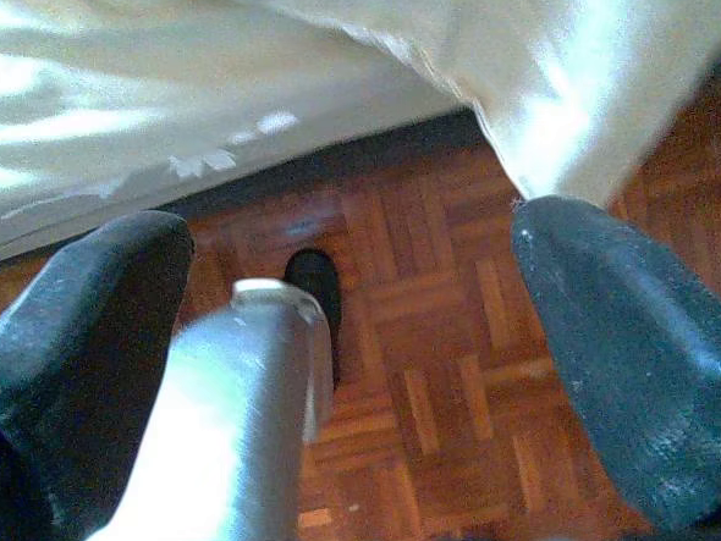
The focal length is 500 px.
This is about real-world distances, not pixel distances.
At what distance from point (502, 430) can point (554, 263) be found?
2.221 ft

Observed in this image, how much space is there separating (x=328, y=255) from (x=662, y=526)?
1.986ft

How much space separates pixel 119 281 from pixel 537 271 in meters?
0.071

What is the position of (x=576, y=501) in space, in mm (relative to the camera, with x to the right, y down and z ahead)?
(310, 332, 707)

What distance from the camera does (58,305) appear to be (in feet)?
0.202

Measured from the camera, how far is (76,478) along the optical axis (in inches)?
2.39

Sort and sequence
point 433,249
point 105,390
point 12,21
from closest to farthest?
point 105,390, point 12,21, point 433,249

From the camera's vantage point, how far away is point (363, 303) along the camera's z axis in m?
0.684

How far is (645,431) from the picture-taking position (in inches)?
2.53

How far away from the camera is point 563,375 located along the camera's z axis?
8.3 centimetres

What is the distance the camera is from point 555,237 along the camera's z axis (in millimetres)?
85

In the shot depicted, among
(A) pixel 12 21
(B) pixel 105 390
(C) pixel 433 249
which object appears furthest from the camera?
(C) pixel 433 249

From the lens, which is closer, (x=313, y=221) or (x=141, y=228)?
(x=141, y=228)

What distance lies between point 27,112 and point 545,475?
741 millimetres

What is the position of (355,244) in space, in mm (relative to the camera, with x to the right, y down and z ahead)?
(-8, -35, 670)

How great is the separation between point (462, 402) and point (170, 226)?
664 mm

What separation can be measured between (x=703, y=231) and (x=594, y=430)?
0.747 metres

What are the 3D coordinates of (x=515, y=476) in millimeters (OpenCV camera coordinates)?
(222, 297, 708)

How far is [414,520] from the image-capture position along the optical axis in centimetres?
73.0

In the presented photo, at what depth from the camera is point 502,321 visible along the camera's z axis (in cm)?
67.5

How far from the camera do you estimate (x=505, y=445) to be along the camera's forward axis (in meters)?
0.702

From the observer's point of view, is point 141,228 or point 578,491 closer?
point 141,228

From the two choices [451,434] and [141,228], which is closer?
[141,228]
